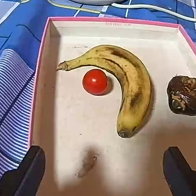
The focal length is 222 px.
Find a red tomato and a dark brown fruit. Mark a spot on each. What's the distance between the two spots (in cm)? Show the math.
Red tomato: pixel (95, 82), depth ~ 21.5 cm
Dark brown fruit: pixel (187, 95), depth ~ 21.2 cm
Difference across the image ~ 9.3 cm
Depth difference = 21.5 - 21.2 = 0.3 cm
Straight-line distance = sqrt(difference across the image**2 + depth difference**2) = sqrt(9.3**2 + 0.3**2) = 9.3 cm
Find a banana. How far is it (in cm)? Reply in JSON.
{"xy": [130, 84], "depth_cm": 21.1}
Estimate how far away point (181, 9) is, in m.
0.401
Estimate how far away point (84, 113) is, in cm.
21.1
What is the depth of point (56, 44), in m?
0.276
